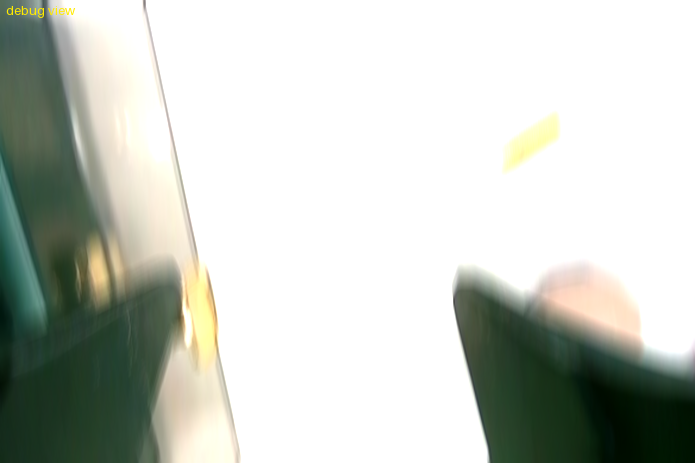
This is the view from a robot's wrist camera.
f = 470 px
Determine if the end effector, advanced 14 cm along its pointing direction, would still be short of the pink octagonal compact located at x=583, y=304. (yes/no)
No.

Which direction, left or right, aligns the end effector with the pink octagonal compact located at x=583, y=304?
Right.

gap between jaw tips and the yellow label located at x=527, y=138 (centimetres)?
19.1 cm.

